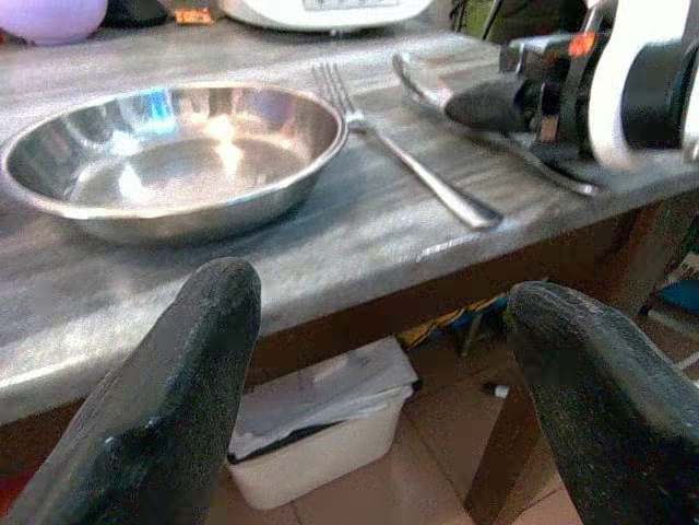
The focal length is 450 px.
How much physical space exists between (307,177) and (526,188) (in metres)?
0.124

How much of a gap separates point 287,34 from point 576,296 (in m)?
0.556

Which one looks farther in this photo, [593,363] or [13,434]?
[13,434]

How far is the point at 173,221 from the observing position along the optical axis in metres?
0.174

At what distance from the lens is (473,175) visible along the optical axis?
25.5 cm

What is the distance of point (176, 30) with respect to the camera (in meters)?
0.569

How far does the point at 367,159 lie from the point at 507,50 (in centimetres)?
9.8

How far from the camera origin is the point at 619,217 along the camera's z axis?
273 mm

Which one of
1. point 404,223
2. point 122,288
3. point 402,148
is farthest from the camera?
point 402,148

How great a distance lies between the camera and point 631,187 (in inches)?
9.56

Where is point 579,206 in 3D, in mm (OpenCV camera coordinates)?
(117, -29, 230)

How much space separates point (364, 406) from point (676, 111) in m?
0.639

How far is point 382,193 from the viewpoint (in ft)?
0.787

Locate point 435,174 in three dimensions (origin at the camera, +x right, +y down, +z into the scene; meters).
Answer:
(0.046, -0.049, 0.253)

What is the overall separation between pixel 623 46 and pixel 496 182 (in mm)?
84

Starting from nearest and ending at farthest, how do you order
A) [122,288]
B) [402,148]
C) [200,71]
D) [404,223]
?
[122,288] < [404,223] < [402,148] < [200,71]

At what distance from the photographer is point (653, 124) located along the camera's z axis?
0.185 m

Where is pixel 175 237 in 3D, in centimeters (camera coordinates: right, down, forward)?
(-7.6, -1.0, 18.8)

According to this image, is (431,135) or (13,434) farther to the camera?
(431,135)

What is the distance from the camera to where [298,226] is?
0.215 m

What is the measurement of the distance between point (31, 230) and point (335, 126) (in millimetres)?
159

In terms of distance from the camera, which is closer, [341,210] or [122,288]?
[122,288]

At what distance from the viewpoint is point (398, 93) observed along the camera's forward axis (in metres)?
0.368
